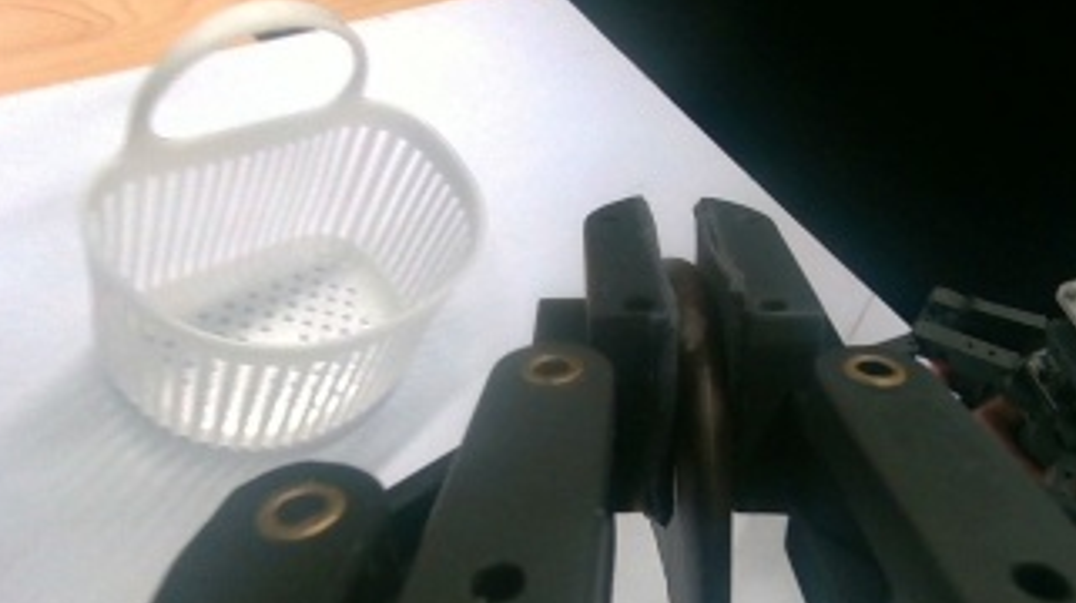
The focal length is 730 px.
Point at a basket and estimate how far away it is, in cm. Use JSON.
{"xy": [273, 289], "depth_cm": 32.8}
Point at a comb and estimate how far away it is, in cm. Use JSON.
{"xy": [692, 484], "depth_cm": 9.2}
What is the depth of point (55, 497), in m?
0.25
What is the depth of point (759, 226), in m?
0.11
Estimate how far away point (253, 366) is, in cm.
22.6
